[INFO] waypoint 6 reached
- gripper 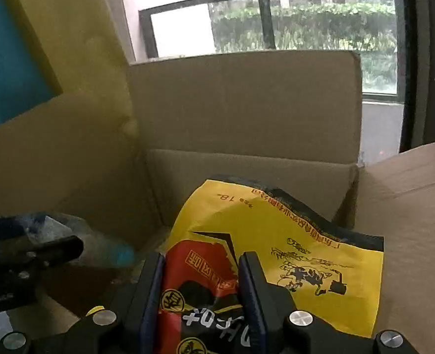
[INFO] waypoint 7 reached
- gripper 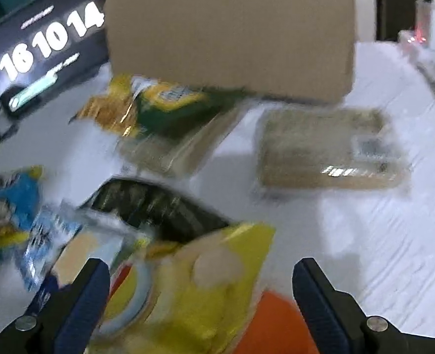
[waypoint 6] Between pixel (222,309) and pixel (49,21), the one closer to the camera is pixel (222,309).
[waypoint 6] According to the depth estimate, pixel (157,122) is 36.2 centimetres from the camera.
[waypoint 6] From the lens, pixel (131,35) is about 174.3 centimetres away.
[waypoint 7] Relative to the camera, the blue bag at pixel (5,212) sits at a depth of 23.4 centimetres.
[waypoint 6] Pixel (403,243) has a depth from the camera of 16.3 centimetres.
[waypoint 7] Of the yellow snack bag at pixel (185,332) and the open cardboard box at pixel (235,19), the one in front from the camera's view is the yellow snack bag.
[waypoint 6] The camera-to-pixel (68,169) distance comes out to 30.7 centimetres.
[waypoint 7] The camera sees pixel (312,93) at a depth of 26.2 centimetres.
